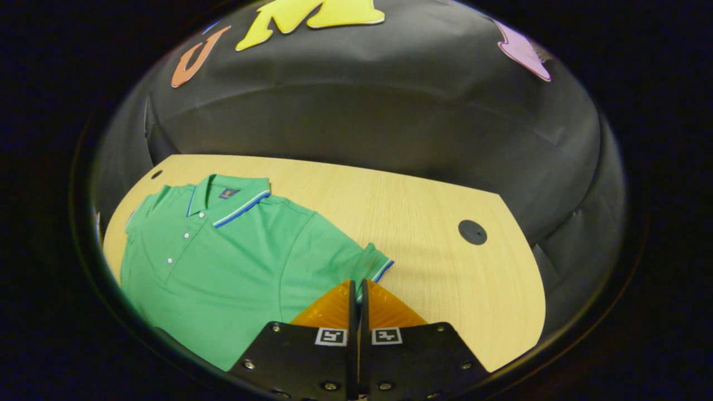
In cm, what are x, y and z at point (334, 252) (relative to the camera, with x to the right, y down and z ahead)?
(-2.5, 5.8, 19.1)

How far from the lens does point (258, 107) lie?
285mm

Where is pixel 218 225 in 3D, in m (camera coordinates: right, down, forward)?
(-0.195, 0.031, 0.196)

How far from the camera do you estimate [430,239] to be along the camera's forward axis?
212 mm

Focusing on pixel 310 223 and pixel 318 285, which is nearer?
pixel 318 285

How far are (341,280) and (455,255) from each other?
0.141 metres

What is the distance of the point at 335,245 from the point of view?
199mm

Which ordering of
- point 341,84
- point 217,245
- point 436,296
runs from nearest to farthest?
1. point 436,296
2. point 217,245
3. point 341,84

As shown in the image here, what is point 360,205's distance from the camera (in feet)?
0.847

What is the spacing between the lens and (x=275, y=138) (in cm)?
34.0

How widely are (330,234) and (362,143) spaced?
20.9cm

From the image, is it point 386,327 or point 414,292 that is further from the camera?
point 414,292

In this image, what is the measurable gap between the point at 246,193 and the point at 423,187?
12.06 inches

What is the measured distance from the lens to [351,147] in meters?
0.331

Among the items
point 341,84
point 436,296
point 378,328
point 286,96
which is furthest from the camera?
point 286,96

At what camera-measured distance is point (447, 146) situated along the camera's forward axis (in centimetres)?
28.8

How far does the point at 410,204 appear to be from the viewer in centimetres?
27.0

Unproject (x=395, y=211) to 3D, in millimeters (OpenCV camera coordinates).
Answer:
(55, 10, 252)

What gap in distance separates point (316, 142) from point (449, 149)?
0.853 ft

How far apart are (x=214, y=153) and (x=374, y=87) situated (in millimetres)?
478

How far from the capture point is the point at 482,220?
248 millimetres

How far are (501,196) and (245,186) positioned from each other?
0.543 m

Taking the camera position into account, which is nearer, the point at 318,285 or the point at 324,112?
the point at 318,285
